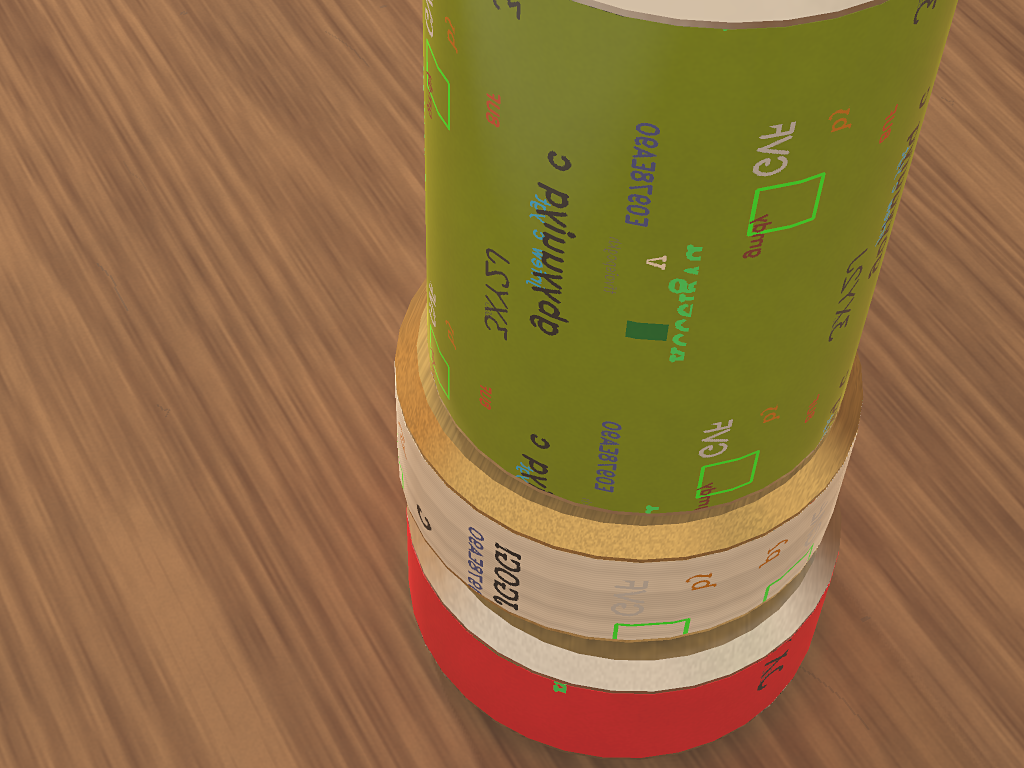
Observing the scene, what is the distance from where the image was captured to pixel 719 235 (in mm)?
228

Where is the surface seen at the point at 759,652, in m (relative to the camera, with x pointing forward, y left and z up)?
(0.313, -0.045, -0.049)

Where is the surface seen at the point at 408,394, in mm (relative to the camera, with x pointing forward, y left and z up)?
(302, 18, -2)

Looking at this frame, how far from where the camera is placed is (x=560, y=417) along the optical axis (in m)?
0.26

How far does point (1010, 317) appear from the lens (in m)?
0.41

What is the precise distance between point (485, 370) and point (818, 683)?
11.9 centimetres

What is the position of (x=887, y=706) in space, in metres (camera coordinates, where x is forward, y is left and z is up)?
(0.342, -0.075, -0.065)

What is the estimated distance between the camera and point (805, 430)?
0.911ft

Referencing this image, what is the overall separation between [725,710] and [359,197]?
171mm

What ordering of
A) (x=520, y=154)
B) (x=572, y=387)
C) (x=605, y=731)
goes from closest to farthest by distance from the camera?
(x=520, y=154) < (x=572, y=387) < (x=605, y=731)

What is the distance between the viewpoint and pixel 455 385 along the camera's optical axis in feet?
0.92

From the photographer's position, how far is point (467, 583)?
31.0cm

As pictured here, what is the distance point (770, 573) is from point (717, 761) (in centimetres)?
5.1

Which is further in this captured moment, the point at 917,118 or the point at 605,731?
the point at 605,731

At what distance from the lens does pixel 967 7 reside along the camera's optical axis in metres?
0.48

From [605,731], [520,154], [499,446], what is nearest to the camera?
[520,154]

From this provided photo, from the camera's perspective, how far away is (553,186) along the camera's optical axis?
0.748 feet

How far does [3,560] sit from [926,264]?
8.94 inches

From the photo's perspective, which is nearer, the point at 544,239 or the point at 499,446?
the point at 544,239

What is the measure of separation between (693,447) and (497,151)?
0.06 meters

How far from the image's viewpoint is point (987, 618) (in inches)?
14.01

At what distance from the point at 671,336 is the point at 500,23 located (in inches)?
2.14

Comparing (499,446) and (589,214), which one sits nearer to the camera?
(589,214)
